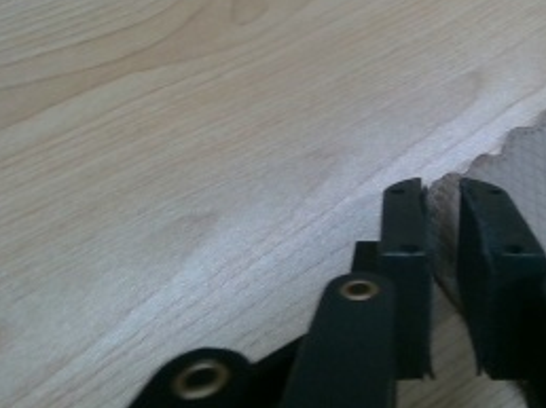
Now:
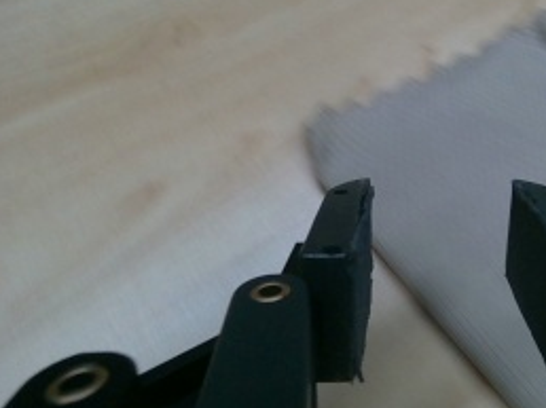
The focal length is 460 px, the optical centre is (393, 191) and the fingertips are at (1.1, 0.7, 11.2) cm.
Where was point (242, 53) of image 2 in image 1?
[318, 36]
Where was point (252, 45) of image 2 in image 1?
[331, 24]
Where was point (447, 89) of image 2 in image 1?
out of view
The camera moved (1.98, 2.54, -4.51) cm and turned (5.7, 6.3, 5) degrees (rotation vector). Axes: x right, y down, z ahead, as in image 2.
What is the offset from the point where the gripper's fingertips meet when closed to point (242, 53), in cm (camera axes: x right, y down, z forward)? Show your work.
In image 1: (318, 36)
Lens distortion: small
With the camera's turn undone = (318, 36) rotated by (-5.7, -6.3, -5) degrees = (256, 91)
Shift in y = 91 − 53 = 38 px
Pixels from centre = 91 − 191 = -100 px
Depth = (focal length × move down − pixels from centre × move ahead) / shift = (460 × 2.54 − (-100) × (-4.51)) / 38 = (1168.4 − 451) / 38 = 717.4 / 38 = 18.9 cm
Right of the camera = (x − centre x) × depth / focal length = (242 − 393) × 18.9 / 460 = -6.2 cm
Down from the camera = (y − centre y) × depth / focal length = (53 − 191) × 18.9 / 460 = -5.7 cm
From the fingertips = (right, down, depth) − fingertips = (-6.2, -5.7, 18.9) − (1.1, 0.7, 11.2) = (-7.3, -6.4, 7.7) cm
Between the fingers? no
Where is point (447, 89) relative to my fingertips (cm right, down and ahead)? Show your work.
In image 1: out of view, so can't triangulate
Depth ≈ 18.3 cm
Right of the camera = (x − centre x) × depth / focal length = (447 − 393) × 18.3 / 460 = 2.1 cm
Down from the camera = (y − centre y) × depth / focal length = (89 − 191) × 18.3 / 460 = -4.1 cm
From the fingertips = (right, down, depth) − fingertips = (2.1, -4.1, 18.3) − (1.1, 0.7, 11.2) = (1.0, -4.8, 7.1) cm
Between the fingers? no
